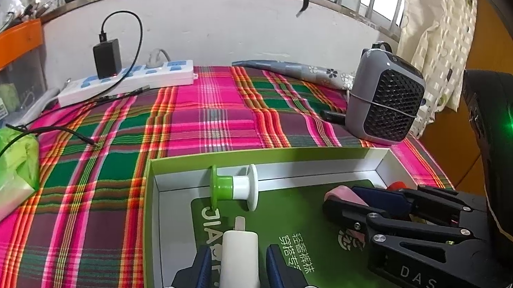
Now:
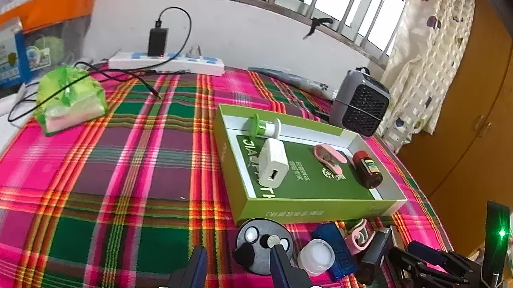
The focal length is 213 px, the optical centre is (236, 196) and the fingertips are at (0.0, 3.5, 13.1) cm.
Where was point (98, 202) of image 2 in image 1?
out of view
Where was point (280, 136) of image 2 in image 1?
[263, 188]
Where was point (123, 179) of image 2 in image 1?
out of view
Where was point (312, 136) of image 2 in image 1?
[320, 168]
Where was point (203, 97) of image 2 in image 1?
[156, 129]
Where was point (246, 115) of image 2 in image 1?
[201, 165]
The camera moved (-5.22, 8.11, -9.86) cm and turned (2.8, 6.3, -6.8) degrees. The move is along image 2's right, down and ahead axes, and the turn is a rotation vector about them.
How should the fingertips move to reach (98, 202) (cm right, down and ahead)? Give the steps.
Same point in image 1: out of view, so can't triangulate
Depth by eye ≈ 14.9 cm
Right of the camera ≈ -11.3 cm
Down from the camera ≈ 0.6 cm
From the fingertips = (right, down, depth) - fingertips = (-11.3, 0.6, 14.9) - (0.0, 3.5, 13.1) = (-11.3, -2.9, 1.8) cm
Between the fingers? no
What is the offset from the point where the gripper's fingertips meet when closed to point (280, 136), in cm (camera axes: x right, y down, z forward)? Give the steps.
Same point in image 1: (263, 188)
Lens distortion: small
Without the rotation = (263, 188) rotated by (-2.8, -6.3, 6.8) degrees = (240, 200)
Parallax in y = 200 - 136 = 64 px
Pixels from centre = 200 - 196 = 4 px
Depth = (focal length × move down - pixels from centre × move ahead) / parallax = (213 × 8.11 - 4 × (-9.86)) / 64 = (1727.43 - (-39.44)) / 64 = 1766.87 / 64 = 27.6 cm
Right of the camera ≈ 5.9 cm
Down from the camera ≈ -8.1 cm
From the fingertips = (right, down, depth) - fingertips = (5.9, -8.1, 27.6) - (0.0, 3.5, 13.1) = (5.9, -11.6, 14.5) cm
Between the fingers? no
